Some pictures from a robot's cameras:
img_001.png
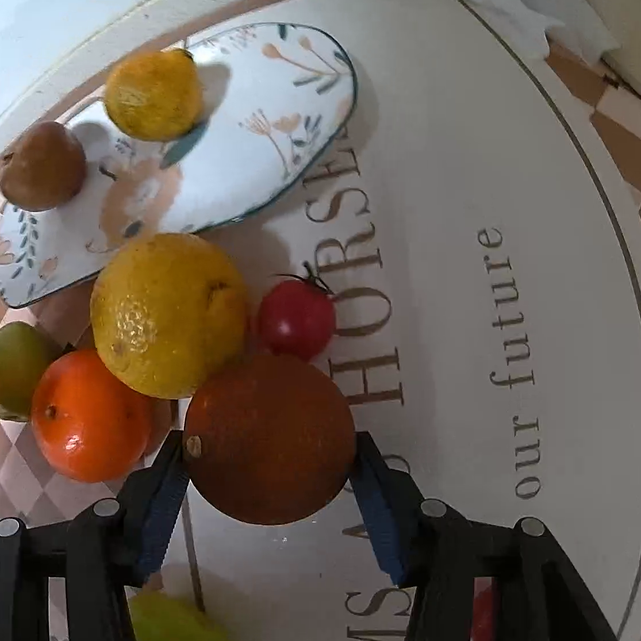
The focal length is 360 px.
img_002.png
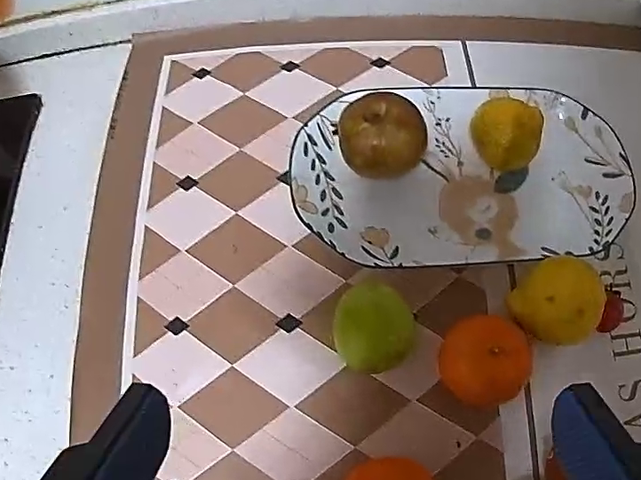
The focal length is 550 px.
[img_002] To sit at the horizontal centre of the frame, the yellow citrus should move left.
